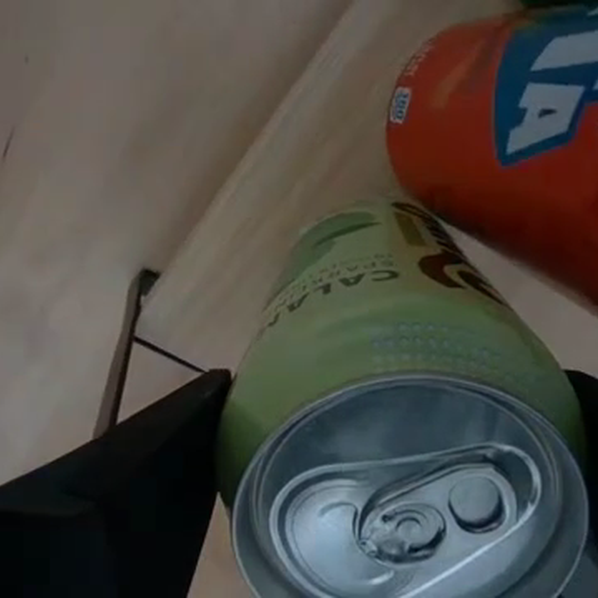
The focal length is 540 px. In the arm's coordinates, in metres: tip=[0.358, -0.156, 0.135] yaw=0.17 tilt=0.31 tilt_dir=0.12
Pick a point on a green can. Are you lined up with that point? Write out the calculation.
Green can: at (396, 434)
Spot straight below the gripper: (395, 397)
Offset right in the picture ≈ -0.011 m
Offset up in the picture ≈ 0.011 m, ignoring height (the point only appears below the landing spot because of the viewpoint)
Picture right, in the arm's axes = (cos(yaw), sin(yaw)) = (cos(0.17), sin(0.17)) = (0.986, 0.169)
Picture up, in the arm's axes = (-sin(yaw), cos(yaw)) = (-0.169, 0.986)
Move = offset right × picture right + offset up × picture up = -0.011 × (0.986, 0.169) + 0.011 × (-0.169, 0.986) = (-0.013, 0.009) m
Target = tip + move = (0.358, -0.156) + (-0.013, 0.009) = (0.345, -0.147) m
Distance to move = √((-0.013)² + 0.009²) = 0.016 m
Lined up (within 0.02 m)? 0.016 < 0.02, so yes
